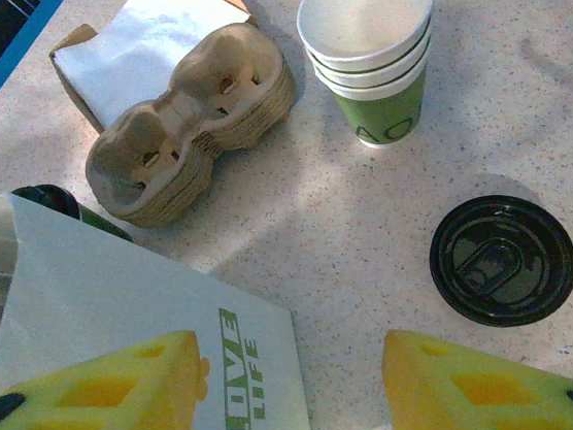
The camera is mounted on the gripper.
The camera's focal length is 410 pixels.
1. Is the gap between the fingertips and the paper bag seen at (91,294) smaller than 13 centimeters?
Yes.
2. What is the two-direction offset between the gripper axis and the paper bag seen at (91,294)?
Left 7.2 centimeters, then down 2.3 centimeters.
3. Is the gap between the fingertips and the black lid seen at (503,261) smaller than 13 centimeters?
No.
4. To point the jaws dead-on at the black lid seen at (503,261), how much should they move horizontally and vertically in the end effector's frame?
Right 15.5 centimeters, then down 9.4 centimeters.
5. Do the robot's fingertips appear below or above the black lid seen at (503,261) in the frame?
Below.
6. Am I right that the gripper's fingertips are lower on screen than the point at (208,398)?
No.
